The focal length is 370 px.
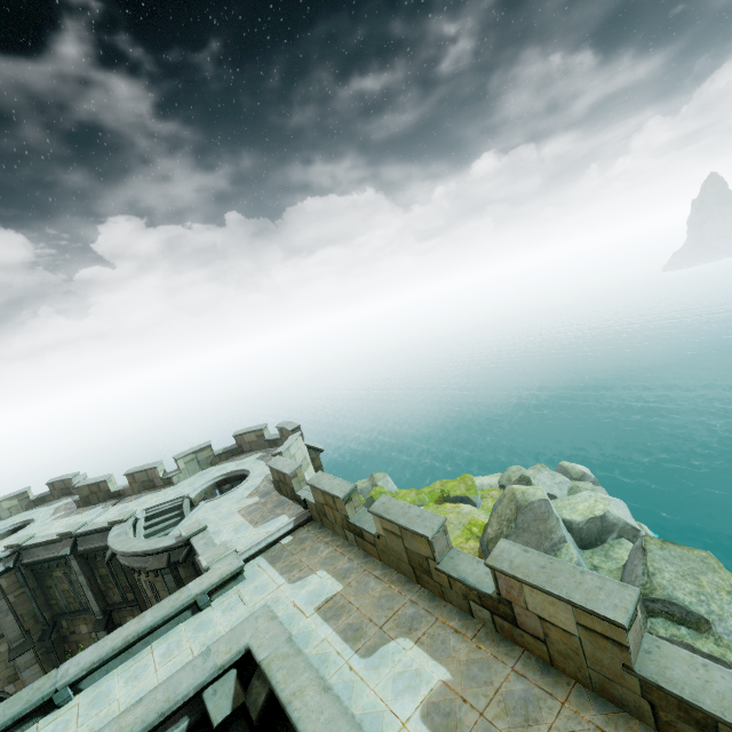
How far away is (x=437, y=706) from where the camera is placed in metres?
6.49

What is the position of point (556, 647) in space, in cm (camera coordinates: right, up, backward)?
(329, -488, -633)

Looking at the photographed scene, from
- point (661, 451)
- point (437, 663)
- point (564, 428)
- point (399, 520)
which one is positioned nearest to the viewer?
point (437, 663)

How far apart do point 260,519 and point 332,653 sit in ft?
23.8

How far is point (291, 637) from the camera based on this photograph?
8141 mm

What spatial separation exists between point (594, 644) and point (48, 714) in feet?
40.4

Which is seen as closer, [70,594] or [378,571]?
[378,571]

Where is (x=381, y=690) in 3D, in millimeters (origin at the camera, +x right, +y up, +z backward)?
(297, -6229, -7031)

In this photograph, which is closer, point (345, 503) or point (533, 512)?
point (345, 503)

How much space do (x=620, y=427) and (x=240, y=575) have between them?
70019mm

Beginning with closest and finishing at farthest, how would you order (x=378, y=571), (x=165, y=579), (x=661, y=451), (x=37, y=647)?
1. (x=378, y=571)
2. (x=165, y=579)
3. (x=37, y=647)
4. (x=661, y=451)

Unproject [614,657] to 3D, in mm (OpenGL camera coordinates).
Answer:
(3717, -4349, -5469)

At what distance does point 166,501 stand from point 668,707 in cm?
2077

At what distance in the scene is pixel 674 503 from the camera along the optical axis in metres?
38.9

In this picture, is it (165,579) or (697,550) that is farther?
(697,550)

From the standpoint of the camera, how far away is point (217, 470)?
22266 millimetres

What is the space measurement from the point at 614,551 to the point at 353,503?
59.7 ft

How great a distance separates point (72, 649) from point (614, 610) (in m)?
27.8

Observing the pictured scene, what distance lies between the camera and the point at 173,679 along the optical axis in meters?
7.98

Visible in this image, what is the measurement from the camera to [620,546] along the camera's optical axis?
2089 cm

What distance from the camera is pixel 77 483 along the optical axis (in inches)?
935

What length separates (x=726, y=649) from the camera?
13.5 metres

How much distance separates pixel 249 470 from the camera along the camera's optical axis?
20.4 m
